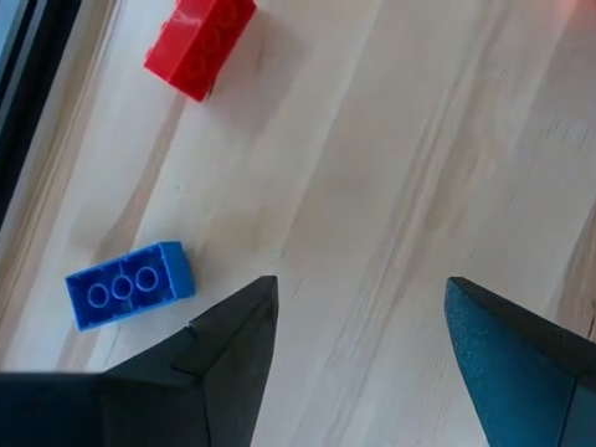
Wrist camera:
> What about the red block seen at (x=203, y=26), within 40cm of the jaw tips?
Yep.
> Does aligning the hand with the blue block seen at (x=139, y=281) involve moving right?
Nope.
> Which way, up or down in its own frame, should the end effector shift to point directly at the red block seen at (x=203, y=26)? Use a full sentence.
To aim directly at the red block seen at (x=203, y=26), the end effector must shift, in its own frame, up.
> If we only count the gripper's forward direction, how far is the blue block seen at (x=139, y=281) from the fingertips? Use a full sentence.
The fingertips would draw even with the blue block seen at (x=139, y=281) after a forward move of 9.4cm.
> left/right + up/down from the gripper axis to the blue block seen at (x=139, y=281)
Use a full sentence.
The in-plane displacement from the gripper axis to the blue block seen at (x=139, y=281) amounts to 11.3cm to the left and 4.5cm down.
